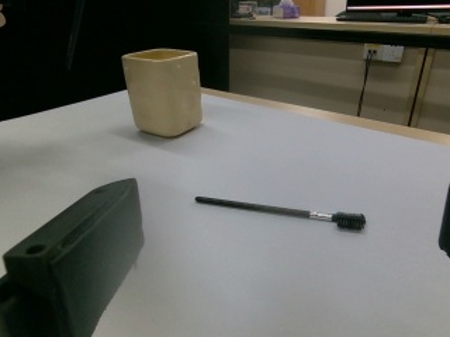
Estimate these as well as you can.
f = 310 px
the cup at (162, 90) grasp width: 10.0 centimeters
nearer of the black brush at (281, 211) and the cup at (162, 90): The black brush
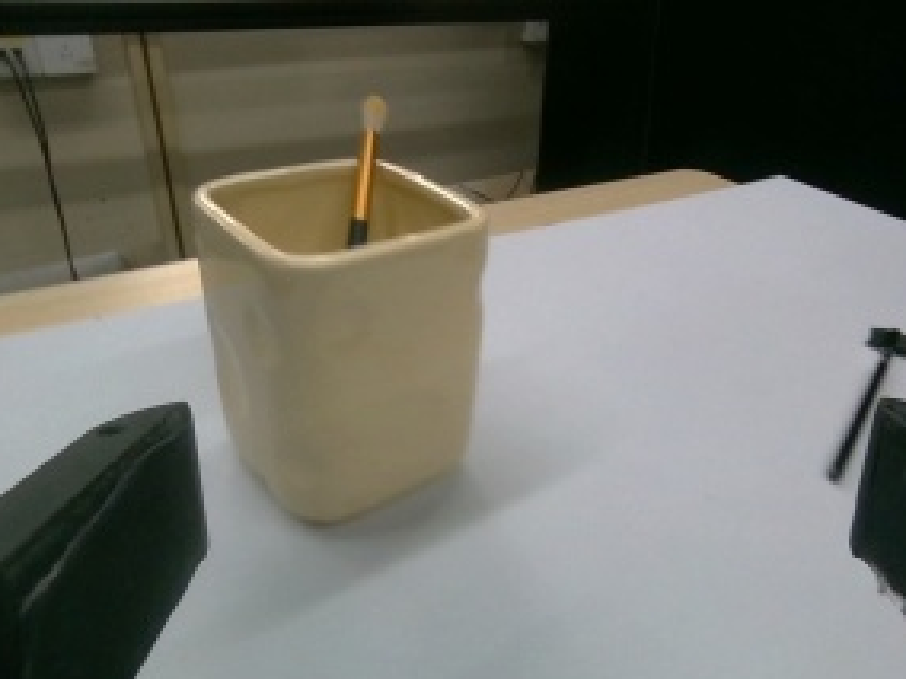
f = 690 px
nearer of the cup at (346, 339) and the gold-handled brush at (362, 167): The cup
